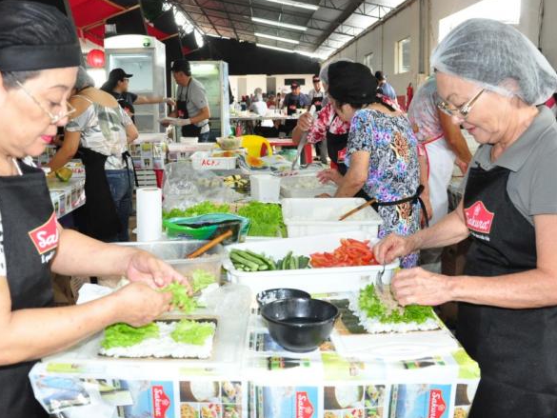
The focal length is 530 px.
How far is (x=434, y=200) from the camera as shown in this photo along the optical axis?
4665 mm

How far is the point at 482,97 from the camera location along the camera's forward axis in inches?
69.5

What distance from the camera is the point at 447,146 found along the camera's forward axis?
4.66 m

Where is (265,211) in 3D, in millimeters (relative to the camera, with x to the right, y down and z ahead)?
(-76, 16, 2955)

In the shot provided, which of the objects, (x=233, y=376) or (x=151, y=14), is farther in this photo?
(x=151, y=14)

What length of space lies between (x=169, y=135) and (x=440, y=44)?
8.23 m

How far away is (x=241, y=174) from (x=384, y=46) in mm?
15282

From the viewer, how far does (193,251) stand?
2.18 meters

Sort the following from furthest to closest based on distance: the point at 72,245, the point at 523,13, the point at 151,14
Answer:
the point at 151,14 → the point at 523,13 → the point at 72,245

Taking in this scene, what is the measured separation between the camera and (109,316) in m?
1.35

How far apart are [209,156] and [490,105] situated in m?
3.68

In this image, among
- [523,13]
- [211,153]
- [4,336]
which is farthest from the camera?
[523,13]

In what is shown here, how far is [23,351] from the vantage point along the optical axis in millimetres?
1205

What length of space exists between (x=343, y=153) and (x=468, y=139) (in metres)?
2.66

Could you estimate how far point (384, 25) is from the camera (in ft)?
60.0

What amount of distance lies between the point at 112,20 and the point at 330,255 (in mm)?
10378

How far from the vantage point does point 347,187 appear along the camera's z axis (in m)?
3.24

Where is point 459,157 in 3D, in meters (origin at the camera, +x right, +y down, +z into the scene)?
(1.55, -0.44, 4.63)

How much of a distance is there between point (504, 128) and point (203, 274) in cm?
115

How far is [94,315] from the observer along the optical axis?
51.5 inches

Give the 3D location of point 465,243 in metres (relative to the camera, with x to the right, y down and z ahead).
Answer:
(1.71, 0.31, 4.96)

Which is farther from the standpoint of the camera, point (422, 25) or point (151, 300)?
point (422, 25)
